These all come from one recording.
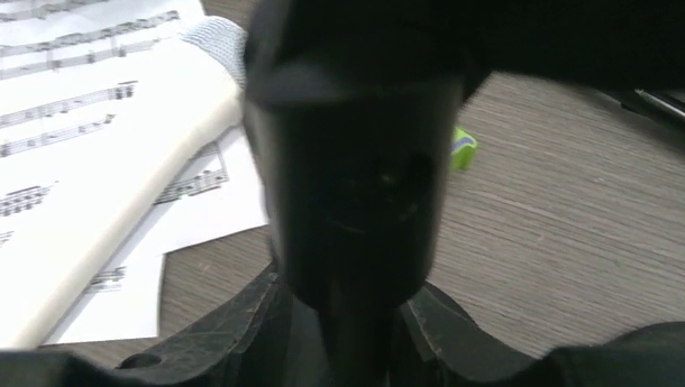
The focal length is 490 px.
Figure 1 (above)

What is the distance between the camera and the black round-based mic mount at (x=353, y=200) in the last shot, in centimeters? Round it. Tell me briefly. Maybe 7 cm.
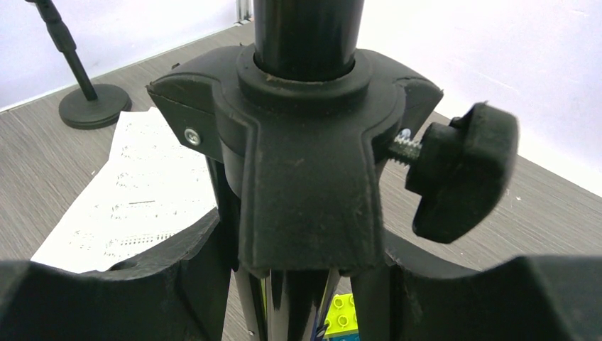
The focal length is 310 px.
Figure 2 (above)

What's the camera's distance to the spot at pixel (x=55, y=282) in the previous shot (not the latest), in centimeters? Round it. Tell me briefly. Somewhere near 19 cm.
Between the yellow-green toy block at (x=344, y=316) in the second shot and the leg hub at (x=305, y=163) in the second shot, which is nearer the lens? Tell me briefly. The leg hub, I think.
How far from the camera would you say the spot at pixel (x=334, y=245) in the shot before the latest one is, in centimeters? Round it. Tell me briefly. 8 cm from the camera.
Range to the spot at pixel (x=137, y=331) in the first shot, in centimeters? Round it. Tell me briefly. That's 19 cm.
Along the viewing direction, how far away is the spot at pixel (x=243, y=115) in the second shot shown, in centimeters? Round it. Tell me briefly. Somewhere near 7 cm.
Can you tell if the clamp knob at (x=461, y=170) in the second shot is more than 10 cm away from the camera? No.
